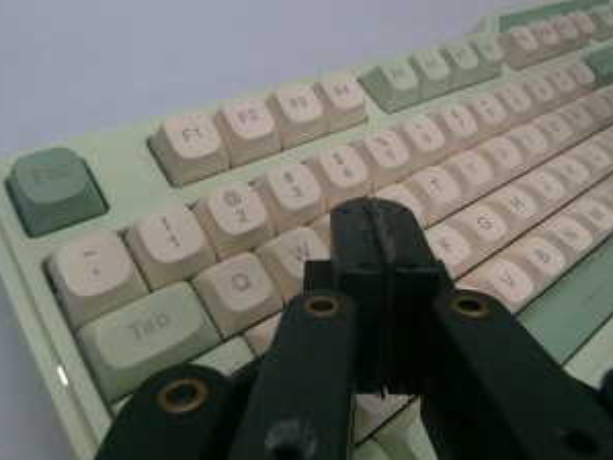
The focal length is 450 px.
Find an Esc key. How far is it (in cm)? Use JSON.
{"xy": [54, 187], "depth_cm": 10.8}
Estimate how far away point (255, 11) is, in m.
0.241
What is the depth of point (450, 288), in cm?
8.1
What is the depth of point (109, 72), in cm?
19.0
